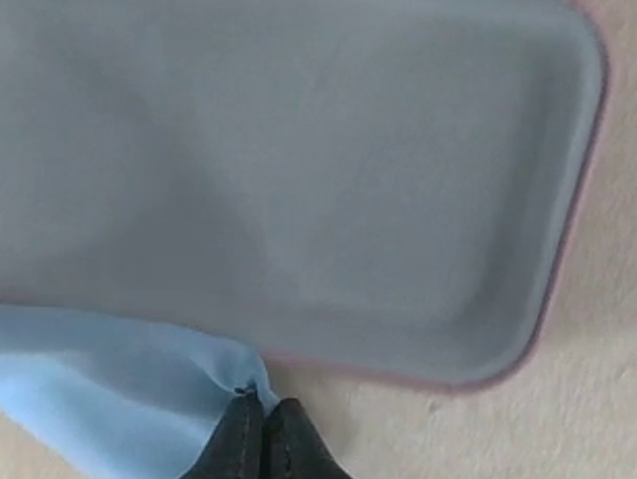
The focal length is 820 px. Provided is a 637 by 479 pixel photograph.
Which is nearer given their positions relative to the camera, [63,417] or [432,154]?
[432,154]

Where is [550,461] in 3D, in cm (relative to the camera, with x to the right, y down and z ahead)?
(4.7, 4.5, 16.4)

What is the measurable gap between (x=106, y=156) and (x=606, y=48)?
3.49 inches

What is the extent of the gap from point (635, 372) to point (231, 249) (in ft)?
0.265

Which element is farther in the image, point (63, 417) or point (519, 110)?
point (63, 417)

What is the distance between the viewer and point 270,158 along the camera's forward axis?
149 millimetres

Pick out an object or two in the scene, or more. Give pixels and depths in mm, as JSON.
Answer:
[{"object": "cloth", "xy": [84, 376], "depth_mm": 161}]

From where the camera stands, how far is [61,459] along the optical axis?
0.175m

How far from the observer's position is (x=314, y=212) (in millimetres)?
152

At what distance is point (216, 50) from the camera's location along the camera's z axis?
0.144 metres

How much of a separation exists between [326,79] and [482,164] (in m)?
0.031

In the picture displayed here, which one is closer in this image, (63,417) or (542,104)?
(542,104)

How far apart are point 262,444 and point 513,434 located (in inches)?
2.50

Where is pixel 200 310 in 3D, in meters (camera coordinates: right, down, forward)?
(-0.023, 0.014, 0.160)

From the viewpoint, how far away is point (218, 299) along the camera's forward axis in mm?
159

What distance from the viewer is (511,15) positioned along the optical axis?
5.47 inches

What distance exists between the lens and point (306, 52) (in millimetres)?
143

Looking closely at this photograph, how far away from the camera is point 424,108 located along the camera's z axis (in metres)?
0.144
